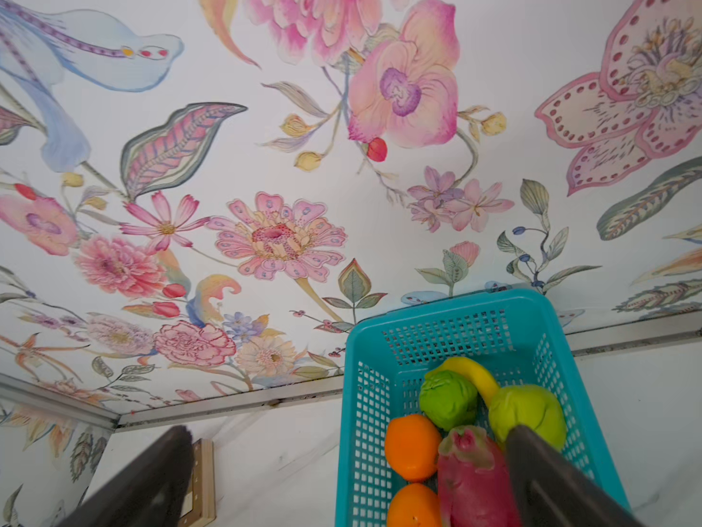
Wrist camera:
Say the teal basket @ x=501, y=328 is blown leftward. Does it drift toward the middle or the edge of the image? The middle
Where would you grab the teal basket @ x=501, y=328, its right or left side, to pull it out toward the nearest side edge of the image? Right
